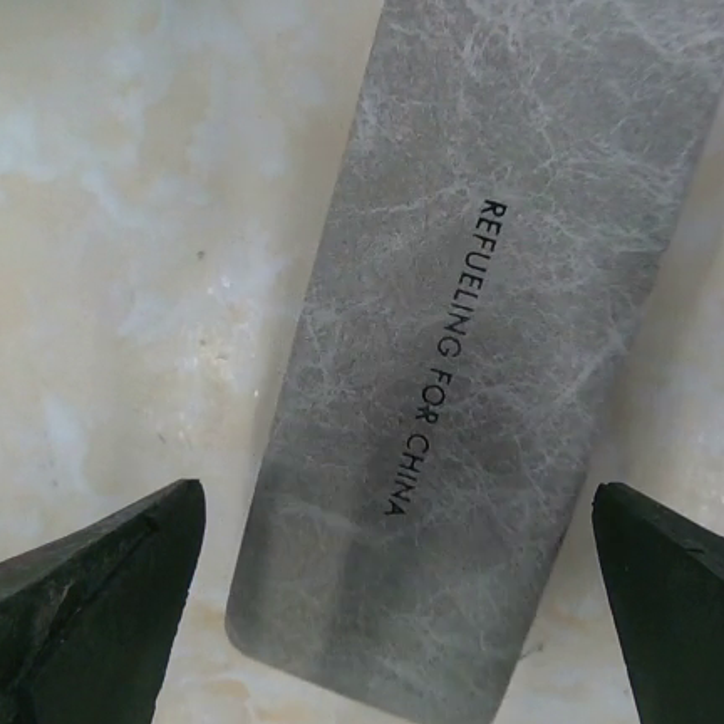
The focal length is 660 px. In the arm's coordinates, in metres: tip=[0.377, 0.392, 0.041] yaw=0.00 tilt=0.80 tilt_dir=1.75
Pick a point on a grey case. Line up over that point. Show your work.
Grey case: at (528, 133)
Going straight down, the gripper lands at: (399, 496)
Error right in the picture ≈ 0.028 m
Error up in the picture ≈ 0.073 m
Picture right, in the arm's axes = (cos(yaw), sin(yaw)) = (cos(0.00), sin(0.00)) = (1.000, 0.000)
Picture up, in the arm's axes = (-sin(yaw), cos(yaw)) = (0.000, 1.000)
Move = error right * picture right + error up * picture up = 0.028 * (1.000, 0.000) + 0.073 * (0.000, 1.000) = (0.028, 0.073) m
Goal = tip + move = (0.377, 0.392) + (0.028, 0.073) = (0.405, 0.465) m
Length of the move = sqrt(0.028^2 + 0.073^2) = 0.078 m
Lined up to begin with (within 0.02 m)? 0.078 >= 0.02, so no
